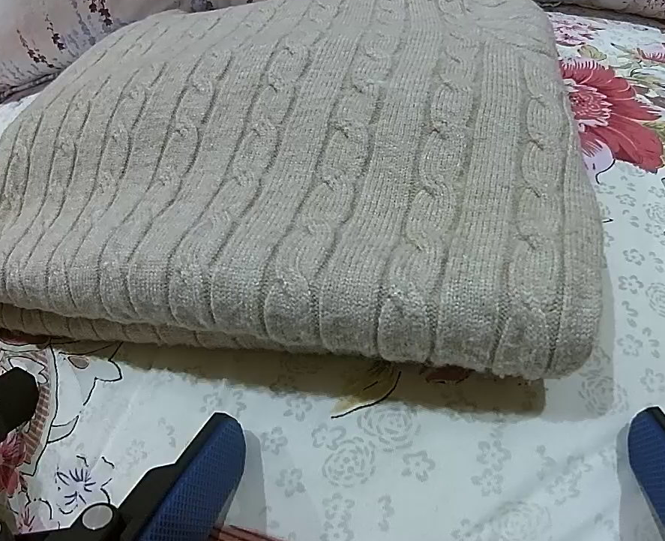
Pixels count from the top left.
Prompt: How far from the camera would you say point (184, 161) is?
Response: It's roughly 13.6 centimetres from the lens.

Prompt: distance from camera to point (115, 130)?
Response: Approximately 14.6 centimetres.

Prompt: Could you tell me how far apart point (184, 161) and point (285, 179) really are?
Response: Looks like 3.7 centimetres.

